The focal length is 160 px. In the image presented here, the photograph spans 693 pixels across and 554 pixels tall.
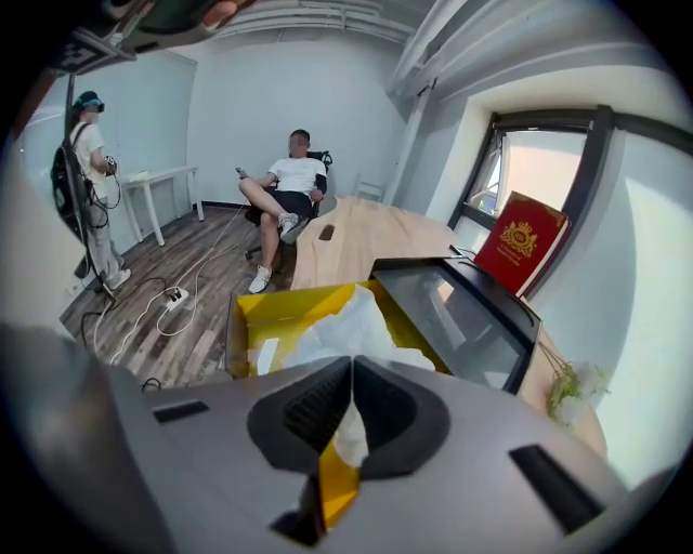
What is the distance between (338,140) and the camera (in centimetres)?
174.7

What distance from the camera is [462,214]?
1207 mm

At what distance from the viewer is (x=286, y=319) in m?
0.188

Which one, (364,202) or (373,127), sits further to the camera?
(373,127)

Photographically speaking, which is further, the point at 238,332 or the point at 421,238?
the point at 421,238

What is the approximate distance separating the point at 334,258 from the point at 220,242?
5.828 ft

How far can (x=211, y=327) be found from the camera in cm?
78.0

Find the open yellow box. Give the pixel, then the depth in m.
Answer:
(266,315), 0.173 m

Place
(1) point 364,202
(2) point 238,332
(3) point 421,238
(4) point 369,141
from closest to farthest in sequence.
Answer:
(2) point 238,332 < (3) point 421,238 < (1) point 364,202 < (4) point 369,141

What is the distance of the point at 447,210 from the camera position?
125.7 cm

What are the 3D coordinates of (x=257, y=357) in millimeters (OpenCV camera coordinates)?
(-97, 85, 146)

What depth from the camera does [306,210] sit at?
1166 millimetres

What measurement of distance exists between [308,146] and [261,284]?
53.43 inches

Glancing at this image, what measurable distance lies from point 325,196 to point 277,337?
2.374 m

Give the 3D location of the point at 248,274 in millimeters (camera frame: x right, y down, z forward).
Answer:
(-838, -10, 1210)

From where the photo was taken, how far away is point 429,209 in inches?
49.46

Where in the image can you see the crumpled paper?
(344, 324)

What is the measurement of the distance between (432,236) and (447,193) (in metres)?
0.856

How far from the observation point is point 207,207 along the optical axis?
6.953 feet
